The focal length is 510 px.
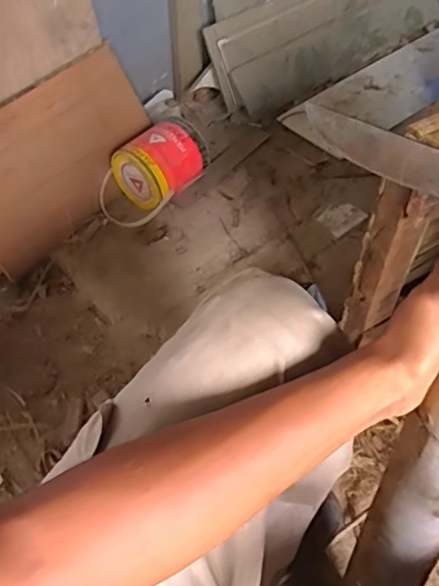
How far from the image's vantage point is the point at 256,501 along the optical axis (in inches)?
14.07

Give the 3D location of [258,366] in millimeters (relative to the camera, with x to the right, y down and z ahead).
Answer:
(27, 51, 383)

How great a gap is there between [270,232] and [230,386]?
0.715m

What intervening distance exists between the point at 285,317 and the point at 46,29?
0.837 m

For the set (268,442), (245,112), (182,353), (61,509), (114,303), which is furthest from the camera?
(245,112)

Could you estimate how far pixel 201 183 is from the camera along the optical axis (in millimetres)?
1125

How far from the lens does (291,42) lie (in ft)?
4.168

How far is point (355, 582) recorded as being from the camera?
57.6 cm

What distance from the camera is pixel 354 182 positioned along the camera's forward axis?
3.773 ft

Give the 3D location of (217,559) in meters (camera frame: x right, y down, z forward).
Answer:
(-0.003, 0.190, 0.408)

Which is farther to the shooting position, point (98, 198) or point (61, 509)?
point (98, 198)

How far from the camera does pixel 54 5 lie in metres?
0.929

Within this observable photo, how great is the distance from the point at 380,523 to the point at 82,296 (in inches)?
26.22

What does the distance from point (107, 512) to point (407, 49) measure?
61.86 inches

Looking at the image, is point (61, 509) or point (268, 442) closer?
point (61, 509)

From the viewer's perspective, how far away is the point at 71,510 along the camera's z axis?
0.314m

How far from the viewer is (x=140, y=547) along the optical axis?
0.326 metres

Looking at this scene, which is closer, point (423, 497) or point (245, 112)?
point (423, 497)

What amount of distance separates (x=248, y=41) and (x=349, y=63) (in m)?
0.345

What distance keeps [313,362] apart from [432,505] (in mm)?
152

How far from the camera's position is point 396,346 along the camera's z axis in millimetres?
370

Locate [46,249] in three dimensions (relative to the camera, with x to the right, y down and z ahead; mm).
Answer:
(-361, -90, 1041)

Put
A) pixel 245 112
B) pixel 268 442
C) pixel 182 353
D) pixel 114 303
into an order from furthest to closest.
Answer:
pixel 245 112 → pixel 114 303 → pixel 182 353 → pixel 268 442
